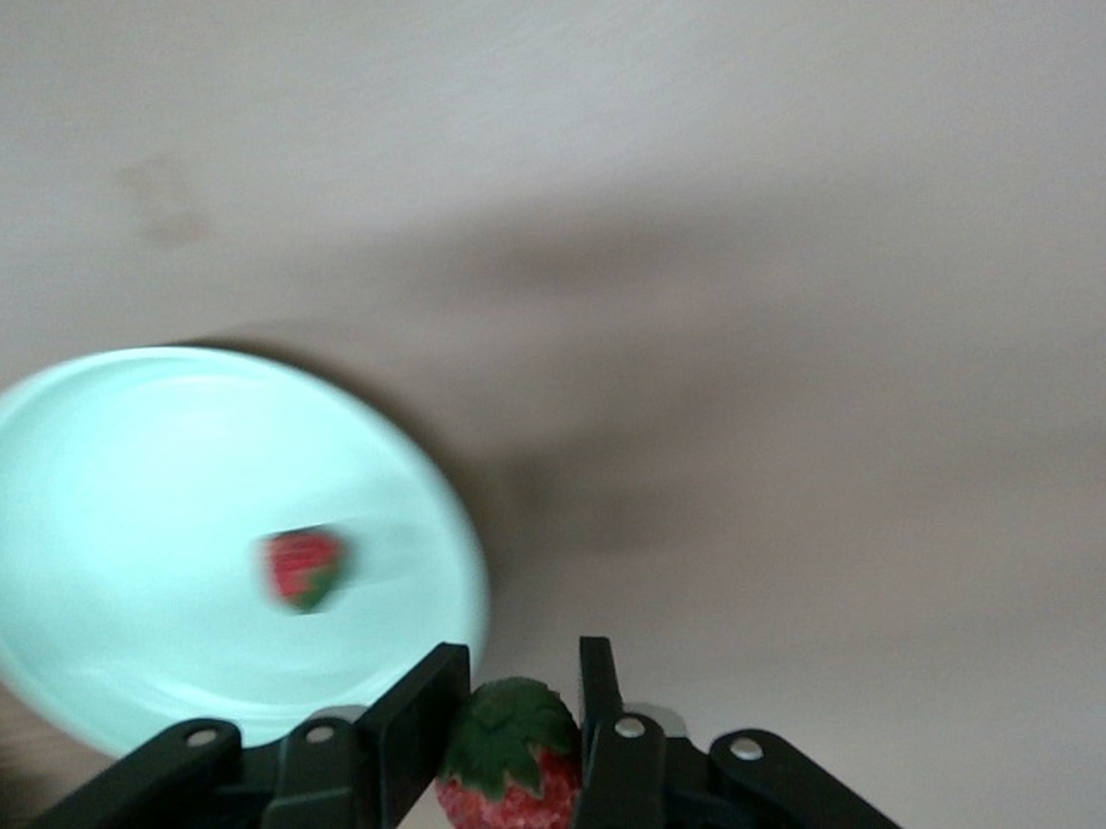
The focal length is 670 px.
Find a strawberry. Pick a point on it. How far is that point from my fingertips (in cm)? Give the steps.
Where the fingertips would meet: at (516, 675), depth ≈ 16.4 cm
Strawberry: at (305, 556), depth ≈ 26.0 cm
Ahead = object depth - fingertip depth = 26.0 - 16.4 = 9.6 cm
Right of the fingertips ≈ -8.8 cm
Down from the fingertips ≈ -1.0 cm
Total distance = √(ahead² + right² + down²) = √(9.6² + (-8.8)² + (-1.0)²) = 13.1 cm
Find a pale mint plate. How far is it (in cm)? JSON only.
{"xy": [156, 465], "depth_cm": 26.1}
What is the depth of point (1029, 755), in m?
0.323
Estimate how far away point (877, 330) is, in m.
0.247
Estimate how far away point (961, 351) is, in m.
0.250
